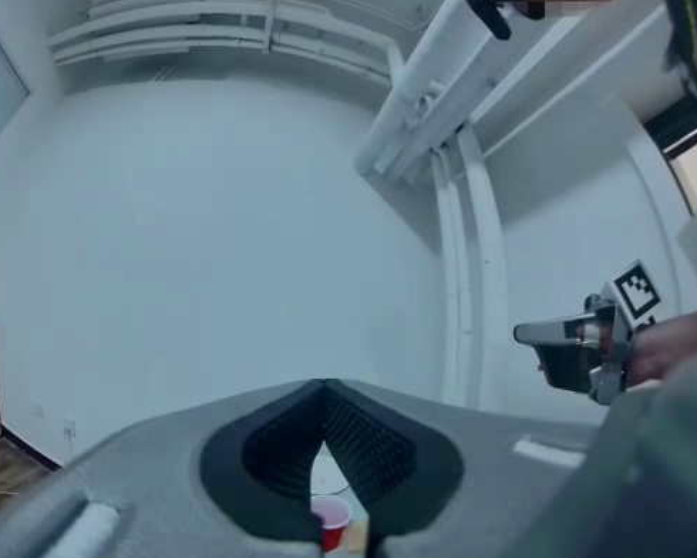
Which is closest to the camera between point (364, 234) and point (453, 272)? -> point (453, 272)
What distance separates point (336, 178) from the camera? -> 114 centimetres
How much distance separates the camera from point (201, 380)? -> 72 centimetres
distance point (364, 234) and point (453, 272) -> 49 centimetres
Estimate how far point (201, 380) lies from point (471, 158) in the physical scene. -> 147 centimetres
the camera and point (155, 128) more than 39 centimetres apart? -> yes
